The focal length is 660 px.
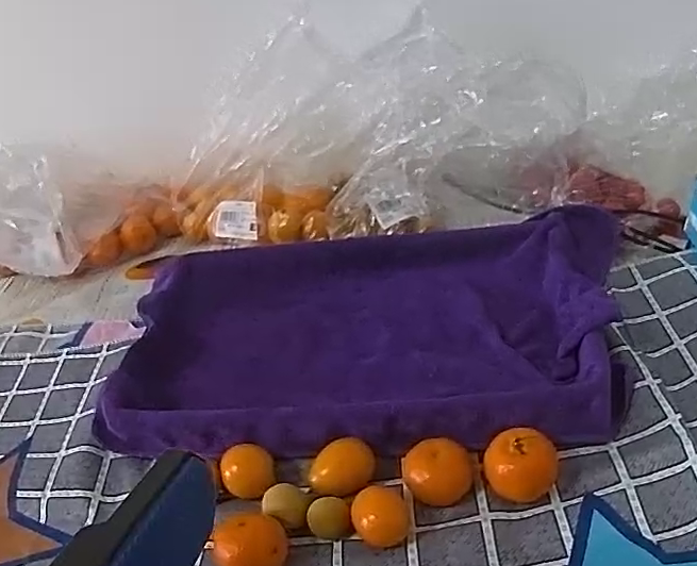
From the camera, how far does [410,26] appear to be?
0.635 m

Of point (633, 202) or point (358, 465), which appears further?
point (633, 202)

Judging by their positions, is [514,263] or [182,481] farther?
[514,263]

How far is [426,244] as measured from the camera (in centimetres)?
55.0

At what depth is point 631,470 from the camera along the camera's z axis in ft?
1.123

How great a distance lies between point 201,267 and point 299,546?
0.940 ft

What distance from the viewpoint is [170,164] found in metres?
0.739

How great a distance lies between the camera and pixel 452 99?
529 millimetres

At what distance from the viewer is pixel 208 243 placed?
676 mm

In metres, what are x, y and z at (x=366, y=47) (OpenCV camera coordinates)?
(0.012, -0.242, 0.649)

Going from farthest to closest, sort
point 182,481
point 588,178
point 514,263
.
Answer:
point 588,178, point 514,263, point 182,481

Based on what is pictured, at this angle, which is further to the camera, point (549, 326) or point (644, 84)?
point (644, 84)

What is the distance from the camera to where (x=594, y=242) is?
1.710 feet

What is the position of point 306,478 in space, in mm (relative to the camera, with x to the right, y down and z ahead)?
(-29, 120, 396)

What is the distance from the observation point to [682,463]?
1.089 feet

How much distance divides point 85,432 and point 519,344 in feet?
1.065

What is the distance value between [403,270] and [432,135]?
122 mm

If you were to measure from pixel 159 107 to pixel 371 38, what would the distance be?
251 millimetres

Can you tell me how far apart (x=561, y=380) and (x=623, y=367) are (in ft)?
0.139

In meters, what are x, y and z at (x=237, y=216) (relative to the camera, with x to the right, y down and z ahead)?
(-0.111, -0.065, 0.645)

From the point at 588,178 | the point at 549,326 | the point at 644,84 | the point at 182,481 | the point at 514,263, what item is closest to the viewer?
the point at 182,481

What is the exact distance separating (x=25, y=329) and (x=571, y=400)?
19.50 inches

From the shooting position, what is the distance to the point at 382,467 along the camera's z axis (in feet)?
1.294
